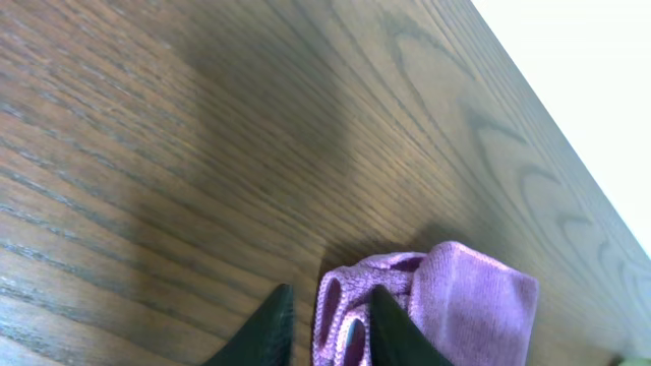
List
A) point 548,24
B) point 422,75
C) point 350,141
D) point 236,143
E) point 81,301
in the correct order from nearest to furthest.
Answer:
point 81,301, point 236,143, point 350,141, point 422,75, point 548,24

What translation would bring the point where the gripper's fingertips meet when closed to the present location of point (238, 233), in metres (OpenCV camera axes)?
(-0.041, -0.010, 0.060)

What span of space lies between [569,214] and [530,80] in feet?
0.554

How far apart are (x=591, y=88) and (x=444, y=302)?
1.043 feet

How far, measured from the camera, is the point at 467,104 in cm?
27.6

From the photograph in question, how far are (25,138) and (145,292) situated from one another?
0.069m

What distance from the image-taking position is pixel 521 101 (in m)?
0.336

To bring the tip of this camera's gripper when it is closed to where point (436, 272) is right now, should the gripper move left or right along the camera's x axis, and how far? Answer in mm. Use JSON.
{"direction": "right", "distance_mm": 63}

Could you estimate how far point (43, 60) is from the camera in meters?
0.117

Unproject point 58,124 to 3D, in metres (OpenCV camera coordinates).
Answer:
(-0.097, -0.021, 0.118)

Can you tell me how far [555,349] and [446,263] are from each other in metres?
0.272

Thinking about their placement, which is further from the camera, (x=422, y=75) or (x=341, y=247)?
(x=422, y=75)

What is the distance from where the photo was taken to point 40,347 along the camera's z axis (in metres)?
0.112

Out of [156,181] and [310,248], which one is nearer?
[156,181]

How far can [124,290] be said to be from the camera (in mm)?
127

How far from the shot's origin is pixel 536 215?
0.343 m

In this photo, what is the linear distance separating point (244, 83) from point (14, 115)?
8.7cm

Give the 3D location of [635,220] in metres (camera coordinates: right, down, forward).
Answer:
(0.495, 0.058, 0.526)

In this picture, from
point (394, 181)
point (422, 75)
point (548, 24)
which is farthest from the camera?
point (548, 24)

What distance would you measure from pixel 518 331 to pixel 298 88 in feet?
0.660

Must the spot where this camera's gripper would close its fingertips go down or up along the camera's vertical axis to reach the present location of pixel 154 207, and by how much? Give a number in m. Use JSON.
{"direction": "up", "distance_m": 0.024}

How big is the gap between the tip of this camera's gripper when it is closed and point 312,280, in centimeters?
8.5

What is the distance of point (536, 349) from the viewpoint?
329mm

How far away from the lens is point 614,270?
48.6 centimetres

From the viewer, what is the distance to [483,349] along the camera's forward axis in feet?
0.637

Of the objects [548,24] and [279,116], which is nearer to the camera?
[279,116]

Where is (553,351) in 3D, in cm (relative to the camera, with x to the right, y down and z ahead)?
(24.2, 18.0, 35.0)
